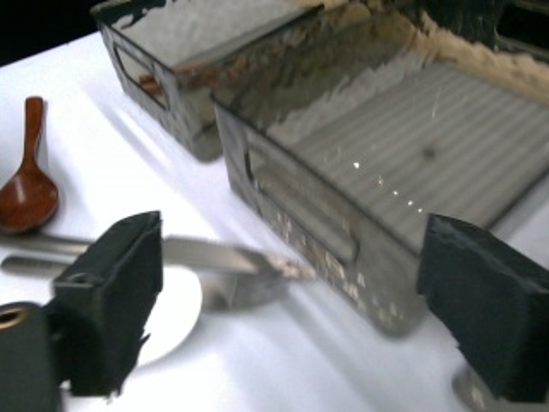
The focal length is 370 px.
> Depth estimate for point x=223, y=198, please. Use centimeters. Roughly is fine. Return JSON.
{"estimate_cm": 26}
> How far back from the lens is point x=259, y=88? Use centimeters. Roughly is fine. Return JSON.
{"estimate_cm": 23}
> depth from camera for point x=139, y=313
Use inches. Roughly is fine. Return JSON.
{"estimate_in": 3}
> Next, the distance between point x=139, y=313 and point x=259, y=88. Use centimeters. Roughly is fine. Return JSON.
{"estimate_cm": 19}
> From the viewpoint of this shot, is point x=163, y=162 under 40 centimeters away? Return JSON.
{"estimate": true}
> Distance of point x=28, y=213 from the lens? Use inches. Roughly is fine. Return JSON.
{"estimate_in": 9}
